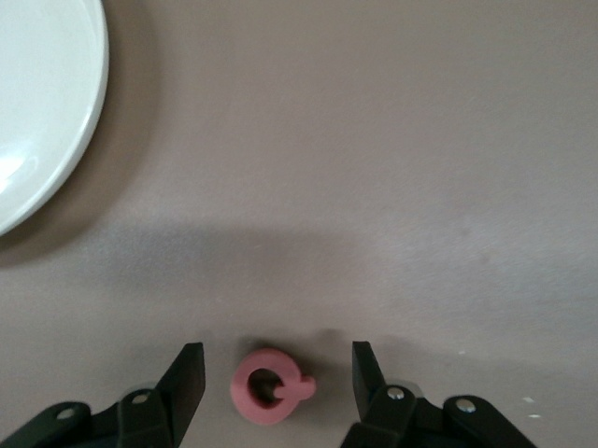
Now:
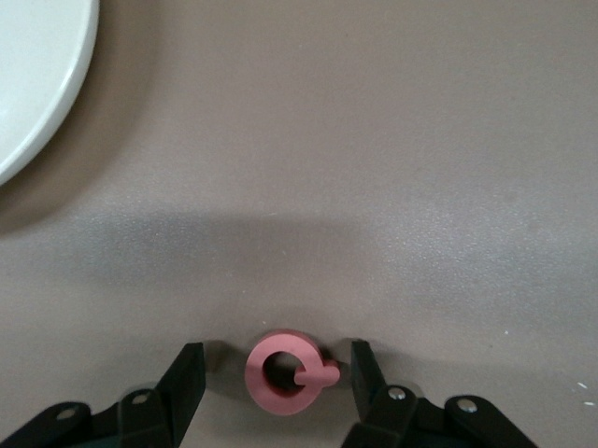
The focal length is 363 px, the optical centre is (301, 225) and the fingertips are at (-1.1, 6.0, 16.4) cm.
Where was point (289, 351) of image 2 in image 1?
[270, 368]
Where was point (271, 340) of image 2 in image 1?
[255, 357]
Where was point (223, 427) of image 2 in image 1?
[213, 436]
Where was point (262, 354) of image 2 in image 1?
[247, 369]
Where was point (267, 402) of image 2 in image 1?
[250, 413]
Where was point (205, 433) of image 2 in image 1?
[196, 441]
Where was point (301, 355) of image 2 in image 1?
[281, 371]
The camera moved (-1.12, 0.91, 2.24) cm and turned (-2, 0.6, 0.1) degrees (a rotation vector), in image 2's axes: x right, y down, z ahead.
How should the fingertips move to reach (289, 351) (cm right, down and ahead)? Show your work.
Match in image 1: (270, 368)
Lens distortion: small
With the camera's turn undone = (270, 368) rotated by (2, -0.6, -0.1) degrees = (267, 354)
Shift in x = 267 - 289 = -22 px
Pixels from centre = 267 - 301 = -34 px
Depth = (focal length * move right - pixels from centre * move ahead) / shift = (363 * (-1.12) - (-34) * 2.24) / (-22) = (-406.56 - (-76.16)) / (-22) = -330.4 / (-22) = 15.0 cm
Right of the camera = (x - centre x) * depth / focal length = (289 - 301) * 15.0 / 363 = -0.5 cm
Down from the camera = (y - centre y) * depth / focal length = (351 - 225) * 15.0 / 363 = 5.2 cm
From the fingertips = (right, down, depth) - fingertips = (-0.5, 5.2, 15.0) - (-1.1, 6.0, 16.4) = (0.6, -0.8, -1.4) cm
Between the fingers? yes
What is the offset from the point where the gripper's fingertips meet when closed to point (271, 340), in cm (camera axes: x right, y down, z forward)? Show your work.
Match in image 1: (255, 357)
Lens distortion: small
With the camera's turn undone = (255, 357) rotated by (2, -0.6, -0.1) degrees = (252, 343)
Shift in x = 252 - 271 = -19 px
Pixels from centre = 252 - 301 = -49 px
Depth = (focal length * move right - pixels from centre * move ahead) / shift = (363 * (-1.12) - (-49) * 2.24) / (-19) = (-406.56 - (-109.76)) / (-19) = -296.8 / (-19) = 15.6 cm
Right of the camera = (x - centre x) * depth / focal length = (271 - 301) * 15.6 / 363 = -1.3 cm
Down from the camera = (y - centre y) * depth / focal length = (340 - 225) * 15.6 / 363 = 4.9 cm
From the fingertips = (right, down, depth) - fingertips = (-1.3, 4.9, 15.6) - (-1.1, 6.0, 16.4) = (-0.2, -1.1, -0.8) cm
Between the fingers? maybe
